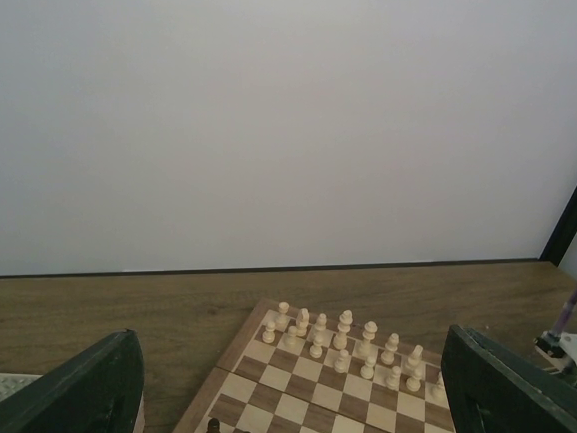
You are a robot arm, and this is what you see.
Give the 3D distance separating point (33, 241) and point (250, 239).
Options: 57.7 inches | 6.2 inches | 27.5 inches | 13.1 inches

13.1 inches

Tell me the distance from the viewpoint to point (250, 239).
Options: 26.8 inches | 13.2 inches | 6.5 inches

26.8 inches

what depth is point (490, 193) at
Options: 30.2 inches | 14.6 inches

30.2 inches

